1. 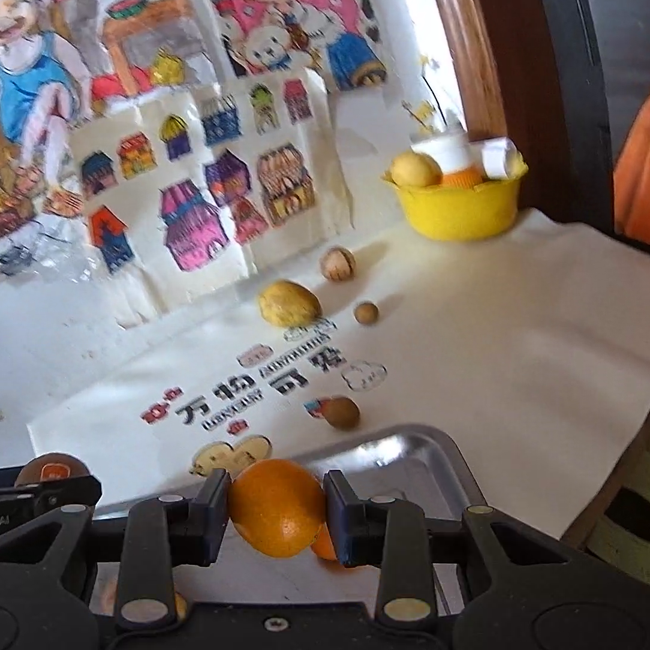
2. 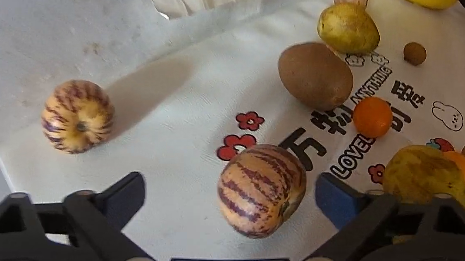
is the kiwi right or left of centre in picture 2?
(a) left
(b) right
(b) right

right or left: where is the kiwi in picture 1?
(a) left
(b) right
(a) left

